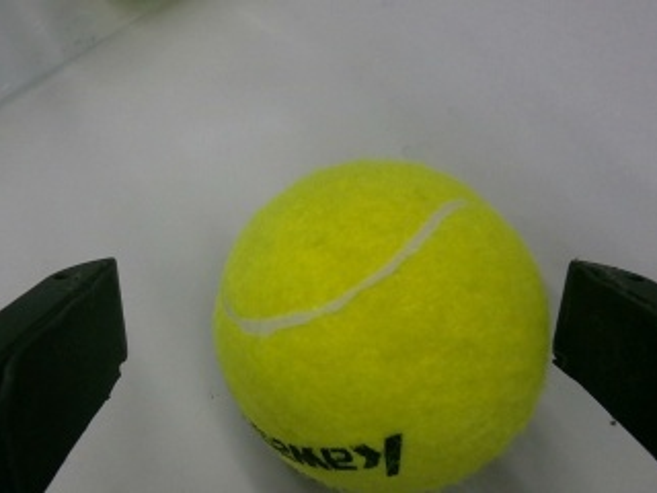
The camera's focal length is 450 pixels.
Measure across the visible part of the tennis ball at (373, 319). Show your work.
True span: about 5.9 cm
Endpoints: (262, 207), (503, 449)
Span in the image = sqrt((503 - 262)^2 + (449 - 207)^2) = 342 px
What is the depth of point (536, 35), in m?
0.153
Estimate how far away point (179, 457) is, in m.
0.121
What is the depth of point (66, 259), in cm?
14.5
